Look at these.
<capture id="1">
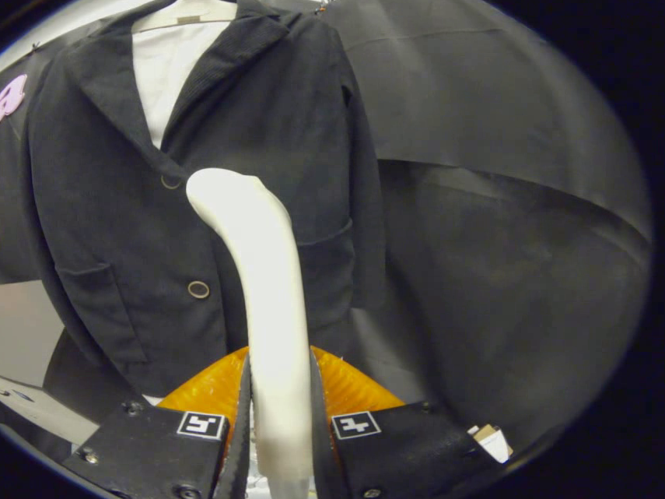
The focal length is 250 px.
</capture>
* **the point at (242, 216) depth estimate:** 12.0 centimeters
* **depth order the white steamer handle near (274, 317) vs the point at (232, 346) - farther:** The point at (232, 346)
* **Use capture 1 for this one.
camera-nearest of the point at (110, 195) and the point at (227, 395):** The point at (227, 395)
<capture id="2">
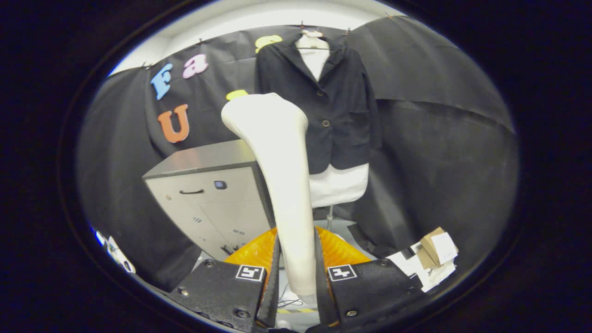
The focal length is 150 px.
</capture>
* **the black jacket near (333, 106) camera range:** 45.1 centimeters
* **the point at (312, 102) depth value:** 44.0 centimeters
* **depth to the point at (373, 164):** 93.0 centimeters
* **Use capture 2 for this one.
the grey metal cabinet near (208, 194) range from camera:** 42.8 centimeters
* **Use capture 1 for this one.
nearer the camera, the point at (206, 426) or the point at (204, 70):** The point at (206, 426)
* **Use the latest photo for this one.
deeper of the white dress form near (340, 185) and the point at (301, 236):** The white dress form near (340, 185)
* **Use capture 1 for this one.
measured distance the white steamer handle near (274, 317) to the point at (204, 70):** 22.6 centimeters
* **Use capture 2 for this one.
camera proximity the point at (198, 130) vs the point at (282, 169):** The point at (282, 169)
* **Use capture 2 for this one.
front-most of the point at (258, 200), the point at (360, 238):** The point at (258, 200)
